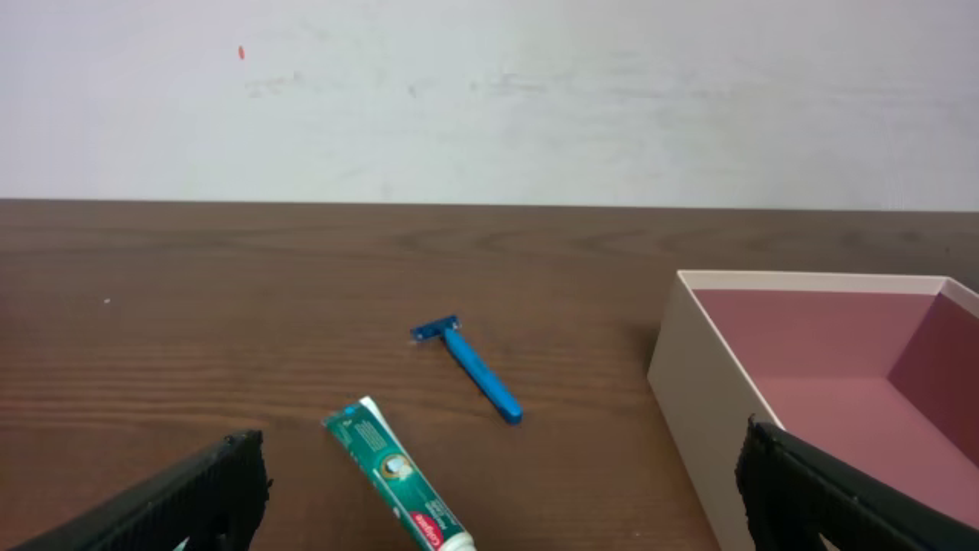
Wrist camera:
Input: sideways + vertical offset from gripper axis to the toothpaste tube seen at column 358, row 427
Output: left 80 mm; down 141 mm
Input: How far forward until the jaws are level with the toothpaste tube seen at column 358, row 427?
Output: 157 mm
